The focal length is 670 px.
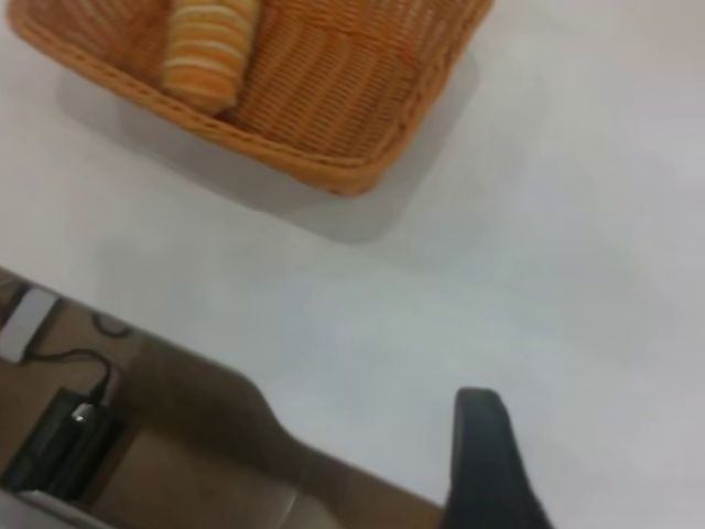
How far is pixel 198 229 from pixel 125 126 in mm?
108

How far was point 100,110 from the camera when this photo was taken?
0.523m

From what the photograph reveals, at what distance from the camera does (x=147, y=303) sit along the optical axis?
1.526 ft

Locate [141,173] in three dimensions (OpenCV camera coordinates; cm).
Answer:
(-15.3, -7.2, 50.3)

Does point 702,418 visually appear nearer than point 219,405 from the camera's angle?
Yes

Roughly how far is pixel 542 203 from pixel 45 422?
0.905 metres

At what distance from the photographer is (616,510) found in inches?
16.21

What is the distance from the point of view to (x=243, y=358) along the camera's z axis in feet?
1.474

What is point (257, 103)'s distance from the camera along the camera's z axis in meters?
0.511

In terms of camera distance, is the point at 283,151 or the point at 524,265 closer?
the point at 283,151

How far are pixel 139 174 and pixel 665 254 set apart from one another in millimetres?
383

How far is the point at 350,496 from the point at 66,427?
462 millimetres

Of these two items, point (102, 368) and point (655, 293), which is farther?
point (102, 368)

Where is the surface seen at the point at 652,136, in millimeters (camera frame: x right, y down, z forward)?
(229, -100, 506)

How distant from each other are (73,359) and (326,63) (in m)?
0.831

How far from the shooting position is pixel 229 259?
476 mm

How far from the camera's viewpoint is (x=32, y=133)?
0.516m

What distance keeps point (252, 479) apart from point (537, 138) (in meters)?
0.768

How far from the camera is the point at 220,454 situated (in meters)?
1.085

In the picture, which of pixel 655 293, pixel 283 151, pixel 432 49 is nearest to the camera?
pixel 283 151

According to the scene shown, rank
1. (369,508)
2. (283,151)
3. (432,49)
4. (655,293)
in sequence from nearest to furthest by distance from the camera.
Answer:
(283,151), (655,293), (432,49), (369,508)

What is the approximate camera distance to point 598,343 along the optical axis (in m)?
0.450

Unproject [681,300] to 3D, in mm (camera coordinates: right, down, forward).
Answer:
(227, 21, 460)
